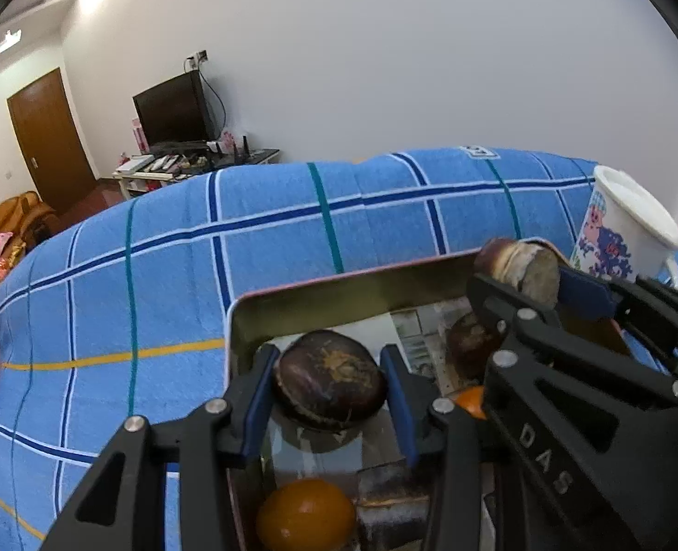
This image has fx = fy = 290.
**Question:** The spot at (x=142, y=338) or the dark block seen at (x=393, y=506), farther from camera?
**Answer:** the spot at (x=142, y=338)

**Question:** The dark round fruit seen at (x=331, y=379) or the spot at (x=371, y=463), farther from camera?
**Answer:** the spot at (x=371, y=463)

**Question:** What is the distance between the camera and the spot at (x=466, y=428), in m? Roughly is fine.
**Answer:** 0.06 meters

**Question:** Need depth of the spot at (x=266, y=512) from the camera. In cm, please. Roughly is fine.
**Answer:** 8 centimeters

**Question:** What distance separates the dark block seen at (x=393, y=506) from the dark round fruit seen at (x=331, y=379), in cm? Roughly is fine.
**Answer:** 5 centimeters

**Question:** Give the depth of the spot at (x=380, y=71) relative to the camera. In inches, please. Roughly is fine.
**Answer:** 35 inches

